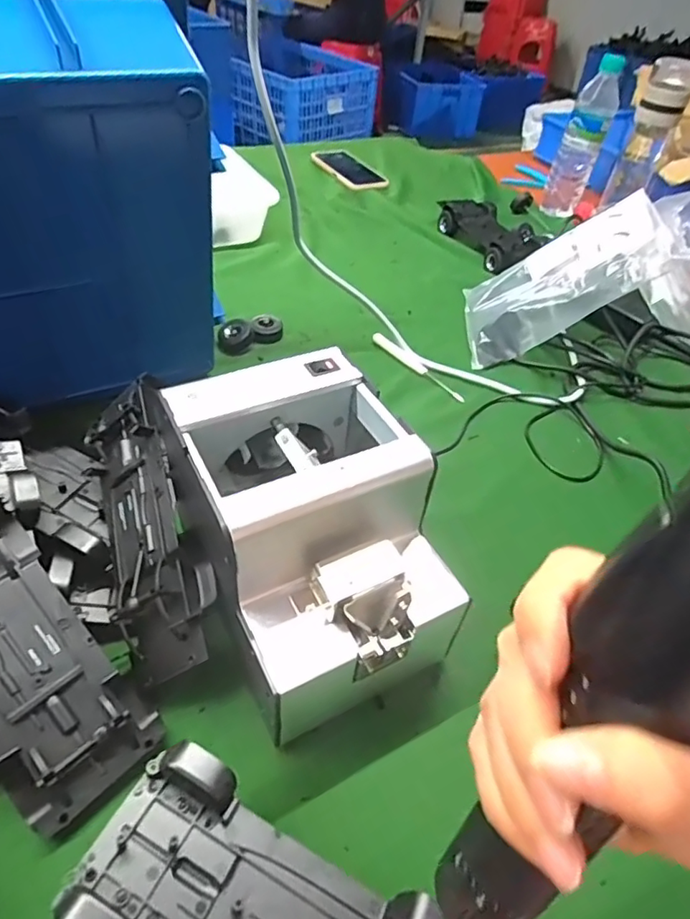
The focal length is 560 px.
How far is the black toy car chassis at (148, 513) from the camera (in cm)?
35.8
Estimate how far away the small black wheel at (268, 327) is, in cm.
63.5
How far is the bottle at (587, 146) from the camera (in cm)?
90.9
